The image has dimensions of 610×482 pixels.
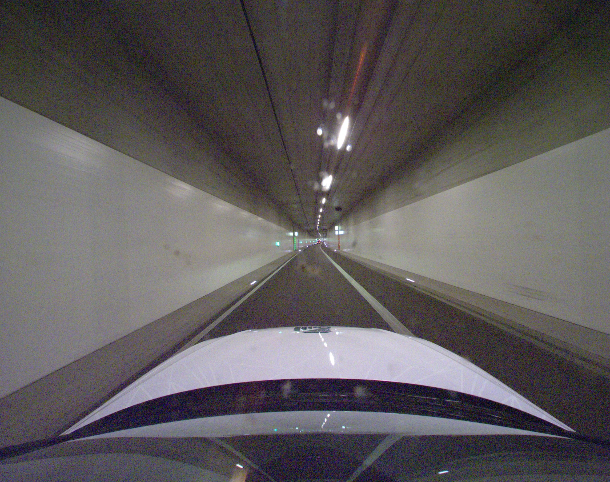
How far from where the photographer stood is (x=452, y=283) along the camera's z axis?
7.17 m

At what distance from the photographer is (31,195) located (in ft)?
8.48

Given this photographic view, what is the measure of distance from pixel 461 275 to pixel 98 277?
8.31 metres

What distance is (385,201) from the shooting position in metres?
13.3

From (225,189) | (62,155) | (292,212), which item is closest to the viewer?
(62,155)

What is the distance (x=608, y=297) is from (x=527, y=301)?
1351 mm

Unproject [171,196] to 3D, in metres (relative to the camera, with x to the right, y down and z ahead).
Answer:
(-3.14, -0.97, 5.22)

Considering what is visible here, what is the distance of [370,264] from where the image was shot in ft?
49.3

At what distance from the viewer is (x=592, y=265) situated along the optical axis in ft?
11.8

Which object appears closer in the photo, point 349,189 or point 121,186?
point 121,186

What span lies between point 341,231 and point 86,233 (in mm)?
31913

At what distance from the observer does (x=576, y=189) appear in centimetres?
374

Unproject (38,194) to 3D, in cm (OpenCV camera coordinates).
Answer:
(-315, -52, 265)

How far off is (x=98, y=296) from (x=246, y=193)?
8.48 metres

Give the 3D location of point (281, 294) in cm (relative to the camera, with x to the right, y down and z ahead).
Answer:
(-85, 163, 694)

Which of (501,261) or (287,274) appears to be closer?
(501,261)

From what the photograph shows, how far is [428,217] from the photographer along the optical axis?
27.9 feet

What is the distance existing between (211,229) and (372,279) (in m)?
6.25

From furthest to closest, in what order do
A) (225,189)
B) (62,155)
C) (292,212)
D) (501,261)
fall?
(292,212) → (225,189) → (501,261) → (62,155)

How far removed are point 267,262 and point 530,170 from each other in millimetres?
13732

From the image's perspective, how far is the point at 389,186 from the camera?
41.5ft

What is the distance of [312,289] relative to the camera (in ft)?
24.6
